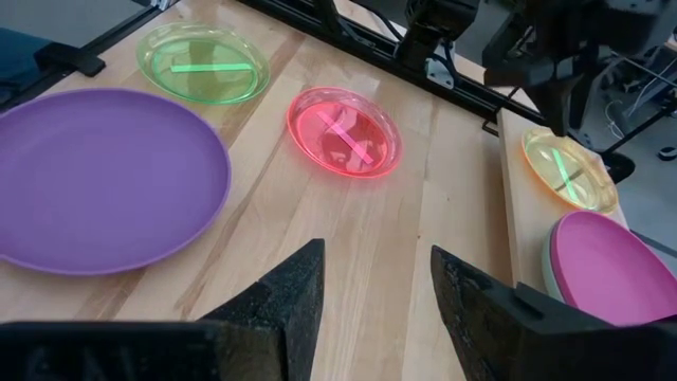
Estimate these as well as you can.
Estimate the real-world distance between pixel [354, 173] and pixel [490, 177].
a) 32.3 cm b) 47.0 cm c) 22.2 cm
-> c
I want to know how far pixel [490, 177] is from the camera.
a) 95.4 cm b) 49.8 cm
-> b
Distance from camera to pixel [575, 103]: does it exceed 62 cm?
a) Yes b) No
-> b
